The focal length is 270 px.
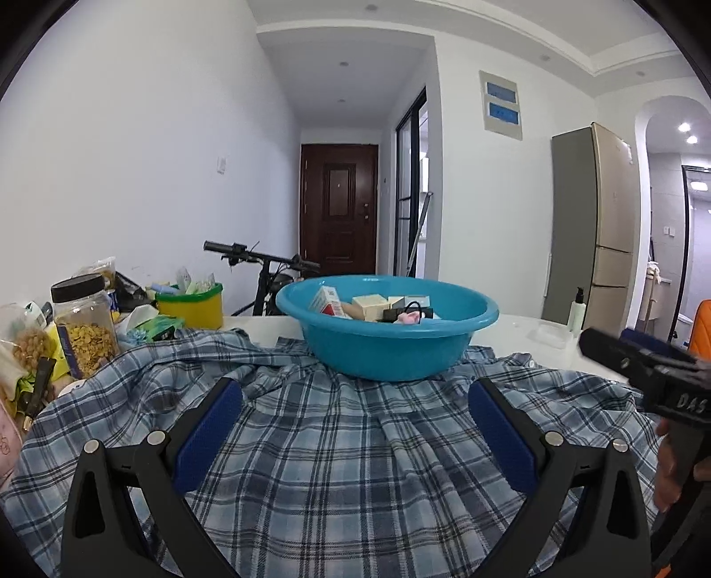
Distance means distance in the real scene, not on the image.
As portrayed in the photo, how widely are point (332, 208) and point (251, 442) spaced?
412.4 centimetres

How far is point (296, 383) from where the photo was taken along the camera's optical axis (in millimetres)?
324

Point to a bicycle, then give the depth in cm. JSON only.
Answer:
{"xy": [267, 276], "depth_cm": 95.5}

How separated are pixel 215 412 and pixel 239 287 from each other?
168.9 cm

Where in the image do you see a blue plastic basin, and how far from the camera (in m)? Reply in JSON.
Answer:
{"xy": [386, 350], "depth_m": 0.304}

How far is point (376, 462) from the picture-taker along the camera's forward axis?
0.221 meters

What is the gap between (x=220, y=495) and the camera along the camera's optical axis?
0.156 m

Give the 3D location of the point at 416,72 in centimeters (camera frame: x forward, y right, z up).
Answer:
(175.7, 54.3, 202.7)

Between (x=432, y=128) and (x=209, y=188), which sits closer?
(x=209, y=188)

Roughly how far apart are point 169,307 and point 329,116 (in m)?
3.725

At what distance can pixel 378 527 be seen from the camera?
15.1 centimetres

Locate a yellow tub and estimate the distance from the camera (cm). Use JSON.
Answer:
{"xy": [191, 305], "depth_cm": 43.8}

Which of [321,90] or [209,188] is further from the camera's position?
[321,90]

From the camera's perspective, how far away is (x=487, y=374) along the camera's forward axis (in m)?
0.350

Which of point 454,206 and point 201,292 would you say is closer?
point 201,292

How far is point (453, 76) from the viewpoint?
1272 millimetres

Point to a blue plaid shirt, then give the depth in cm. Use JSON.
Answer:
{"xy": [338, 448], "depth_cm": 23.8}

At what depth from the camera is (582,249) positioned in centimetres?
130.7

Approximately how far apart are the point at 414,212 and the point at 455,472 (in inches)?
100.12

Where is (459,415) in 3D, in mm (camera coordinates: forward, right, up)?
(283, 121, -134)

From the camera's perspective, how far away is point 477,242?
1616 millimetres
